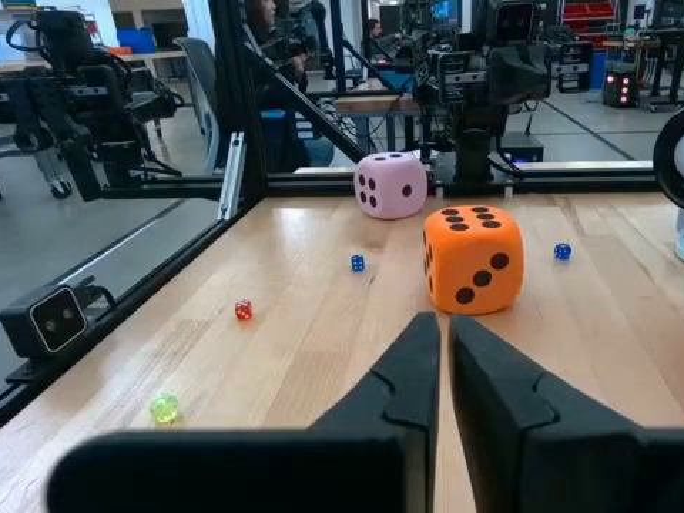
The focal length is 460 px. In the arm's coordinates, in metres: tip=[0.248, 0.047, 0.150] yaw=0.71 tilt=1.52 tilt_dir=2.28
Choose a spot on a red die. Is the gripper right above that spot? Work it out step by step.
Red die: at (242, 307)
Spot straight below the gripper: below the picture
Error right in the picture ≈ -0.171 m
Error up in the picture ≈ 0.286 m
Picture right, in the arm's axes = (cos(yaw), sin(yaw)) = (cos(0.71), sin(0.71)) = (0.758, 0.652)
Picture up, in the arm's axes = (-sin(yaw), cos(yaw)) = (-0.652, 0.758)
Move = error right × picture right + error up × picture up = -0.171 × (0.758, 0.652) + 0.286 × (-0.652, 0.758) = (-0.316, 0.105) m
New position = tip + move = (0.248, 0.047) + (-0.316, 0.105) = (-0.068, 0.152) m
Distance to move = √((-0.316)² + 0.105²) = 0.333 m
Lined up (within 0.02 m)? 0.333 ≥ 0.02, so no
